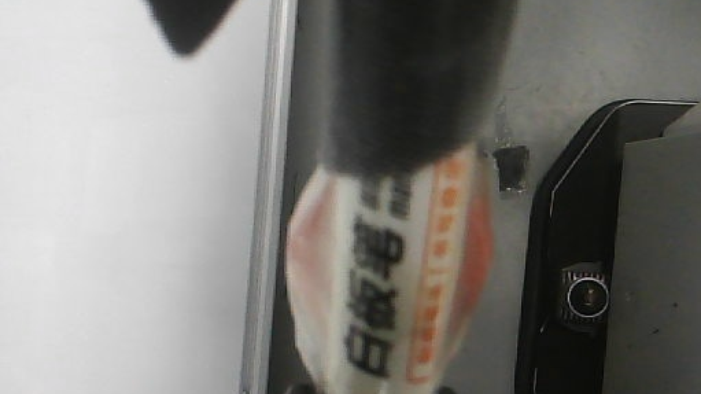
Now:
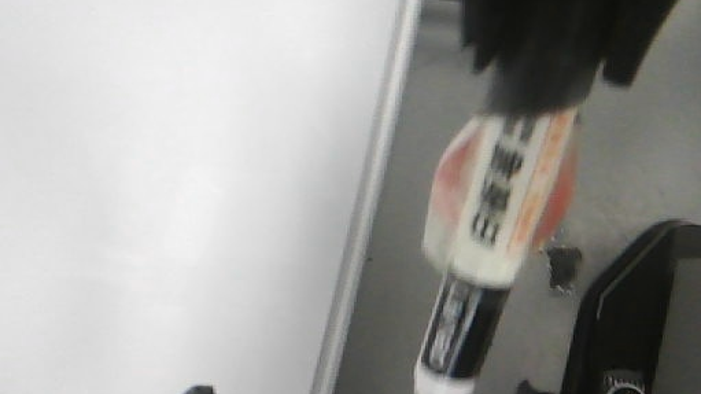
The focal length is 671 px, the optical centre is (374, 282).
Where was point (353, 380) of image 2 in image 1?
hidden
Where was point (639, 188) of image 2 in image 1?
[580, 72]
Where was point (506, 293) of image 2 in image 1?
moved
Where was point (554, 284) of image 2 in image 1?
[505, 187]
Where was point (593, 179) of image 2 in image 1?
[531, 68]
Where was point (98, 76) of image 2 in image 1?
out of view
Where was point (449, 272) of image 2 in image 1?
moved
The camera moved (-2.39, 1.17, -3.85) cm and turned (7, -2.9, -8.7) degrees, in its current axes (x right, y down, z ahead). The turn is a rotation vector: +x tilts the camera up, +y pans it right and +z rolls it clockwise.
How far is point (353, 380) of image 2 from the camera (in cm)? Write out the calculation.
In image 1: hidden, so can't triangulate
Estimated depth ≈ 110.9 cm
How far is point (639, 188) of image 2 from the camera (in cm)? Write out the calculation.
In image 1: (580, 72)
Lens distortion: small
Without the rotation = (580, 72) rotated by (-7, 2.9, 8.7) degrees = (635, 191)
Shift in x = 635 − 639 = -4 px, too small to triangulate
Estimated depth ≈ 110.4 cm
